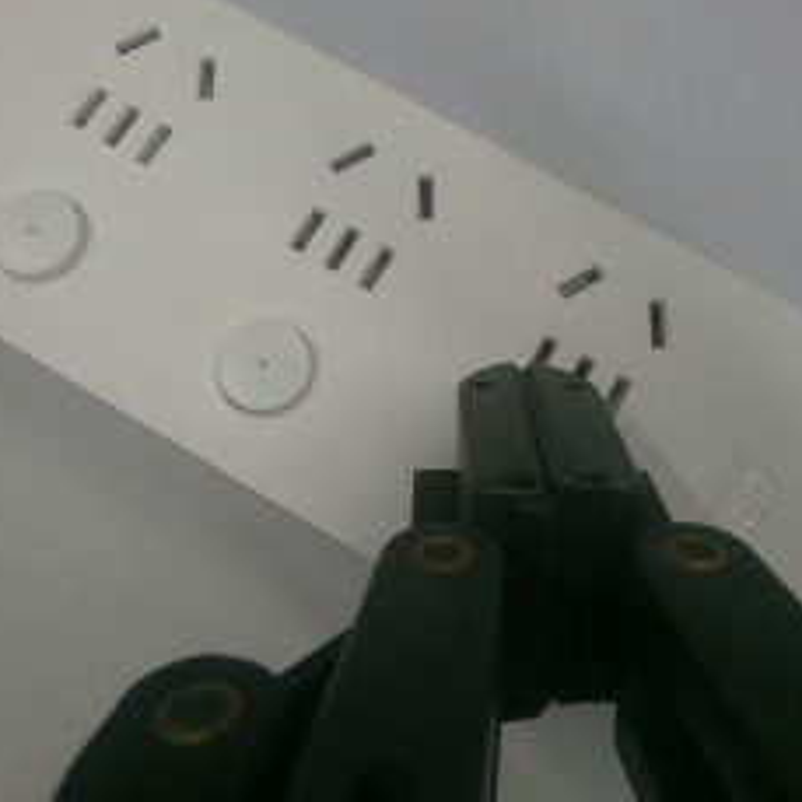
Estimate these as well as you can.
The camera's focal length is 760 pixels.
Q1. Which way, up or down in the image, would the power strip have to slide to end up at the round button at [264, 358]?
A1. Down.

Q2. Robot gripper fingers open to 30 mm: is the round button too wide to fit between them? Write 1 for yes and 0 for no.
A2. 0

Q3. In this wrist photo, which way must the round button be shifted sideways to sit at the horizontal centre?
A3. Right.

